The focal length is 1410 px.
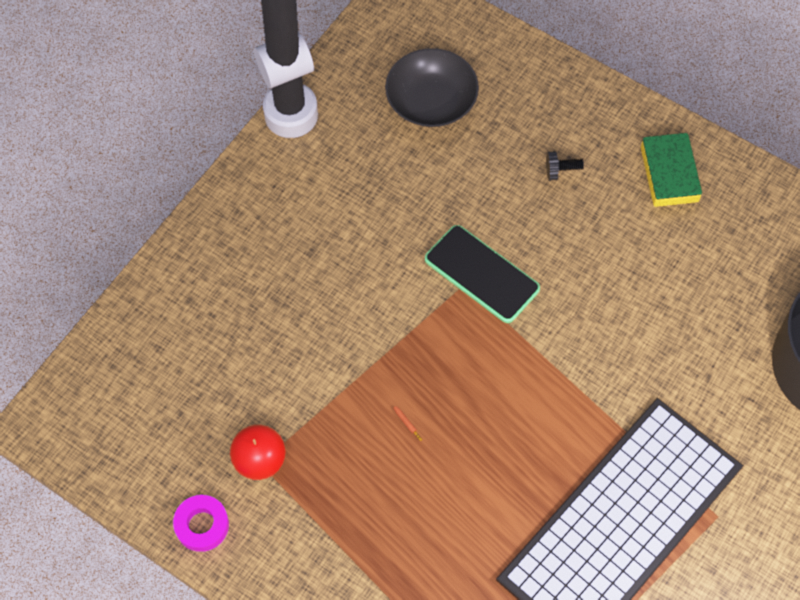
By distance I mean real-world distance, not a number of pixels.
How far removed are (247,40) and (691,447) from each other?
1.387 meters

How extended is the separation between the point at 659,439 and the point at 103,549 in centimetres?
101.7

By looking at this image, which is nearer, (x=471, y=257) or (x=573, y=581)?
(x=573, y=581)

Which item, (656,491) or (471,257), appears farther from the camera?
(471,257)

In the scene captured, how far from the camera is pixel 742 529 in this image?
166.1 cm

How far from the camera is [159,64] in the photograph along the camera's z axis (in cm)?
269.2

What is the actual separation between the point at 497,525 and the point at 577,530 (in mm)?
94

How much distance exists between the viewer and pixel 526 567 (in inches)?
63.93

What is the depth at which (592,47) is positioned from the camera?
8.862 ft

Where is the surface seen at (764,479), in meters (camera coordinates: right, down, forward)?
(0.435, 0.214, 1.687)

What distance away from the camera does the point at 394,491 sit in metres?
1.682

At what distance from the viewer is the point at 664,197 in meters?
1.827

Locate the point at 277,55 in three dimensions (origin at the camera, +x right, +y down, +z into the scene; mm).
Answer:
(-151, -302, 1745)

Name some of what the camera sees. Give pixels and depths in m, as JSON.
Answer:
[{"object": "bolt", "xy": [560, 165], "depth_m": 1.847}, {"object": "phone", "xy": [482, 273], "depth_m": 1.797}]

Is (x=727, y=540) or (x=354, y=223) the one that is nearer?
(x=727, y=540)

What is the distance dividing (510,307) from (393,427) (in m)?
0.215

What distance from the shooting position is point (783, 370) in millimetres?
1706

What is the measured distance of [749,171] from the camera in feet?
6.137
